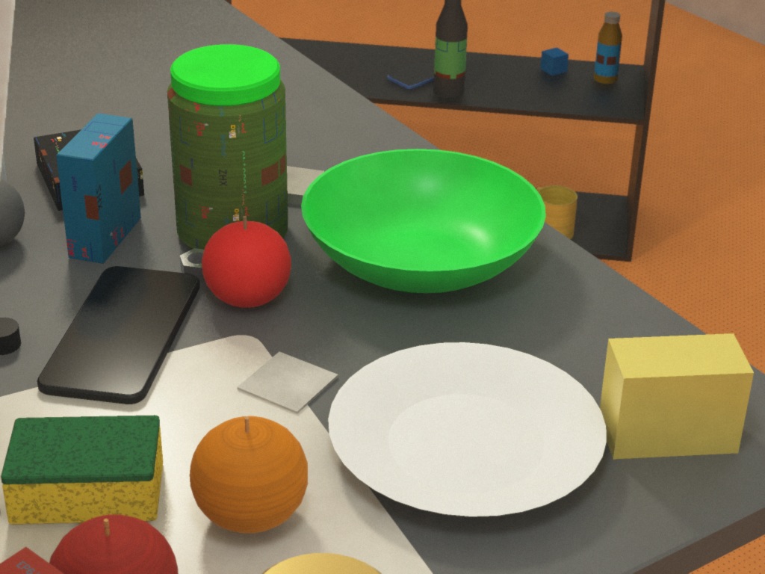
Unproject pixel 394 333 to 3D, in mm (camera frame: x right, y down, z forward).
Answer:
(9, 34, 1051)

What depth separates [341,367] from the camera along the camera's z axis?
1015mm

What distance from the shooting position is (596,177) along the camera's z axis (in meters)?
3.181

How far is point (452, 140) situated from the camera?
3319 mm

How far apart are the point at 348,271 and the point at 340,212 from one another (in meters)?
0.086

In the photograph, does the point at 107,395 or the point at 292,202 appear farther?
the point at 292,202

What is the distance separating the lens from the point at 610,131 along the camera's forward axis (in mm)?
3371

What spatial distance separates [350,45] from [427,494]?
7.193ft

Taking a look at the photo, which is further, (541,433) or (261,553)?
(541,433)

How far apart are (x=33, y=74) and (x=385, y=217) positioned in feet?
1.455

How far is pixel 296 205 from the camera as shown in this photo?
3.951 feet

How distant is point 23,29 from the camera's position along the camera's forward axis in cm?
150.1

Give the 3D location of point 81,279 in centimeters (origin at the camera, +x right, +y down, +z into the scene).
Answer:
(-22.9, -0.5, 110.4)

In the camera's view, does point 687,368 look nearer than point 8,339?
Yes

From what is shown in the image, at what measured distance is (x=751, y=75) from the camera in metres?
3.646

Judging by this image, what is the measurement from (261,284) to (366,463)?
7.61 inches

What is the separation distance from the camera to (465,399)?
97.9 centimetres

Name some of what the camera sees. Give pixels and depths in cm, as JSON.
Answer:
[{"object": "phone", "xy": [119, 335], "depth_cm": 102.8}, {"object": "jar", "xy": [227, 140], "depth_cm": 107.1}]
